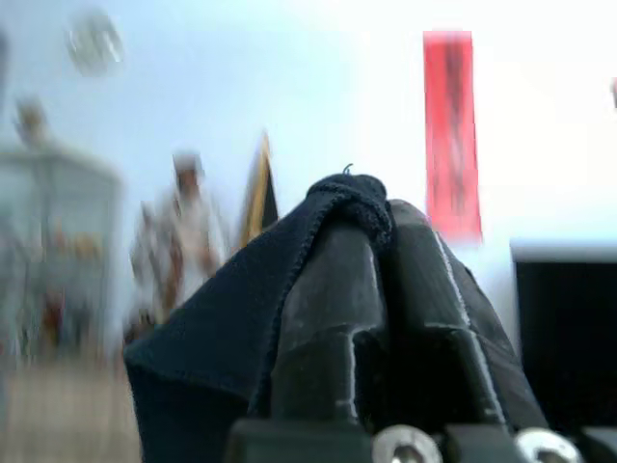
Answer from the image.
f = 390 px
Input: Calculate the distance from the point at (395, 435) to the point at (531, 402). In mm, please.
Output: Approximately 26 mm.
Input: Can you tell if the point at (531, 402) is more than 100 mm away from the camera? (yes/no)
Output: No.
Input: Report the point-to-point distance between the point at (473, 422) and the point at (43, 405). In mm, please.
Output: Approximately 1120 mm.
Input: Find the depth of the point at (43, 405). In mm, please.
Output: Approximately 902 mm.
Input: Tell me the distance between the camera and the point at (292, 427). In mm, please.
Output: Approximately 58 mm.
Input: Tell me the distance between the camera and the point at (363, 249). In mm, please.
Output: Approximately 67 mm.
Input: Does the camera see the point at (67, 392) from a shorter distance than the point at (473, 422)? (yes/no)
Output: No.
